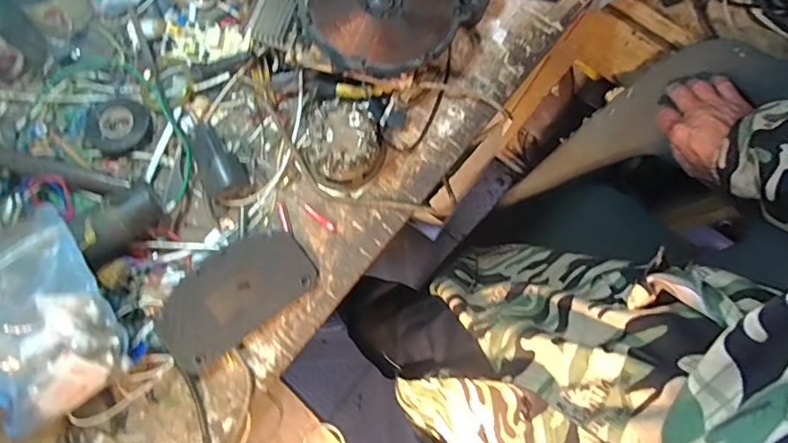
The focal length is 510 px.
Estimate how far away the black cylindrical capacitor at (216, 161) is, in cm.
57.4
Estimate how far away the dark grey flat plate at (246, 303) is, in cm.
54.2
